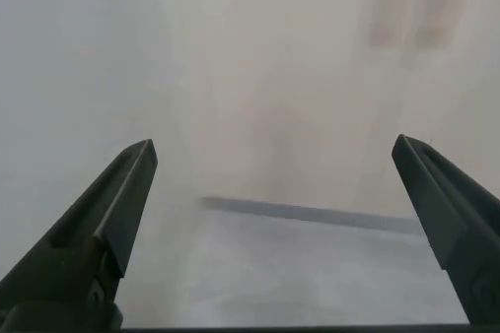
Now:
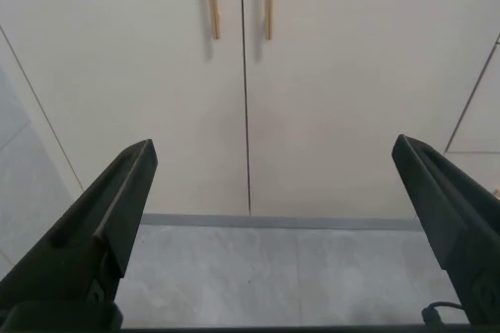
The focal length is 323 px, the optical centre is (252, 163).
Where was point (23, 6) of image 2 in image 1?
[210, 13]
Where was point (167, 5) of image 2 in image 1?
[336, 17]
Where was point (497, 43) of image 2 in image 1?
out of view
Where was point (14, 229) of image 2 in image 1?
[165, 203]
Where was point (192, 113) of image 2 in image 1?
[330, 113]
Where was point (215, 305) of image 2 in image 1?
[322, 294]
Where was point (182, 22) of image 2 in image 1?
[346, 32]
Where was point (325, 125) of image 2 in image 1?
[453, 132]
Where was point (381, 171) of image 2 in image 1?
[497, 180]
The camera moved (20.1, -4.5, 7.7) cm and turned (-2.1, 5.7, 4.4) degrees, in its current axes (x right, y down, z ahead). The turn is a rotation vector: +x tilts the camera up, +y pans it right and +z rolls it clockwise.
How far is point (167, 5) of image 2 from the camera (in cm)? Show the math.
Same point in image 1: (336, 17)
Lens distortion: small
Without the rotation = (336, 17) rotated by (2.1, -5.7, -4.4) degrees = (292, 1)
Parallax in x = 292 − 167 = 125 px
Pixels from centre = 292 − 252 = 40 px
Depth = (focal length × move right − pixels from centre × move ahead) ÷ parallax = (323 × 20.1 − 40 × 7.7) ÷ 125 = (6492.3 − 308) ÷ 125 = 6184.3 ÷ 125 = 49.5 cm
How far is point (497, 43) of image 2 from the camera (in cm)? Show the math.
Same point in image 1: out of view, so can't triangulate
Estimated depth ≈ 50.0 cm
